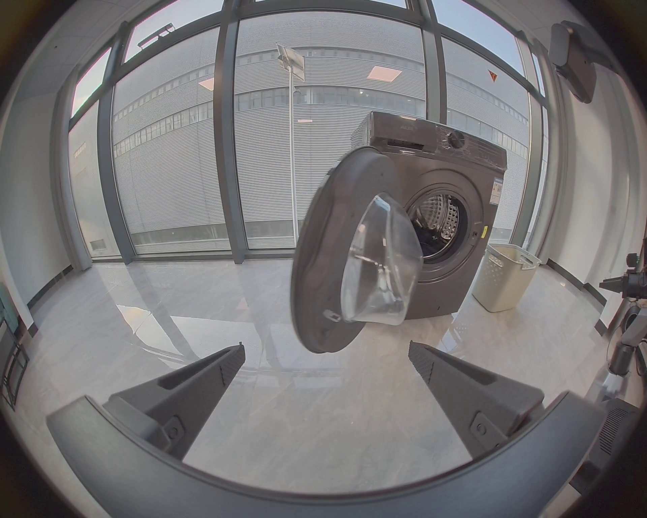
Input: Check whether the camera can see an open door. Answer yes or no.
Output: yes
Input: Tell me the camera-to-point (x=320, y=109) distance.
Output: 0.948m.
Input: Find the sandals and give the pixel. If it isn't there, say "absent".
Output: absent
